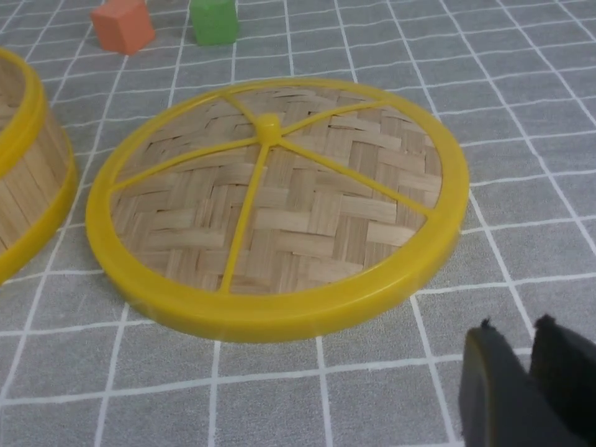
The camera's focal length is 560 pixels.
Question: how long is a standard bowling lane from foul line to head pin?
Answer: It's 60 feet, or about 18.3 meters.

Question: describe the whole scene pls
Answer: A round, woven lid with a yellow rim, spokes and center knob lies on a grey tiled surface. Part of a matching woven container is at the left edge, and an orange block and a green block sit at the back. Dark gripper fingers show at the lower right.

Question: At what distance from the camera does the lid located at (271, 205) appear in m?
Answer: 0.297 m

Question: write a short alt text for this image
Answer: A round woven lid with a yellow rim lies on a grey tiled surface, with a matching container partly visible at the left.

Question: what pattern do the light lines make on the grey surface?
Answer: A grid of square tiles

